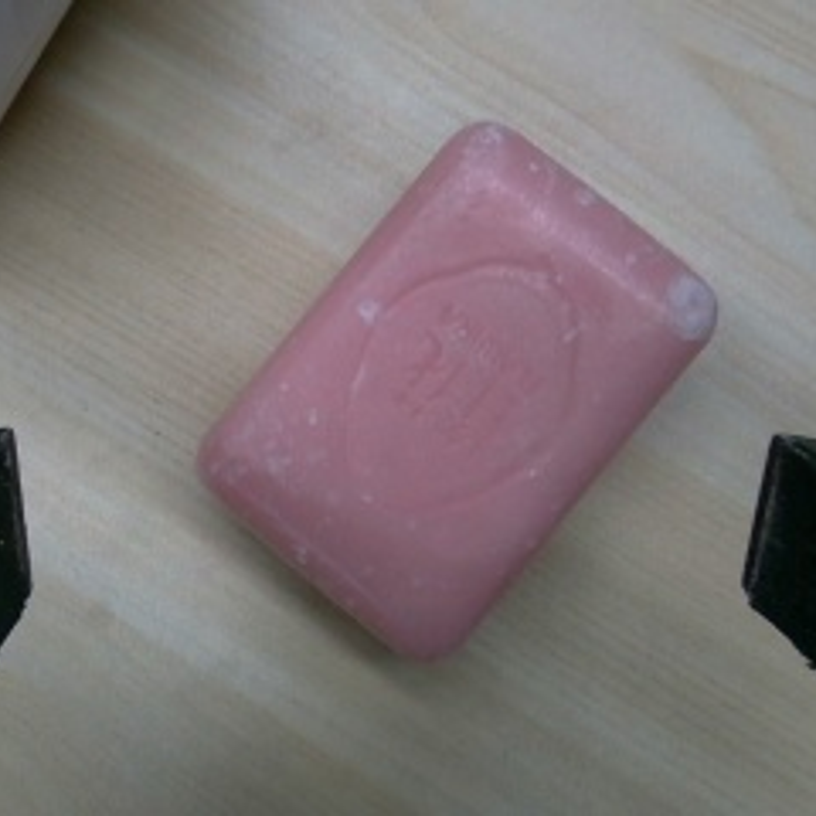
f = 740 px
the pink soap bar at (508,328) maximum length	0.074 metres
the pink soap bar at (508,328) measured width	0.050 metres
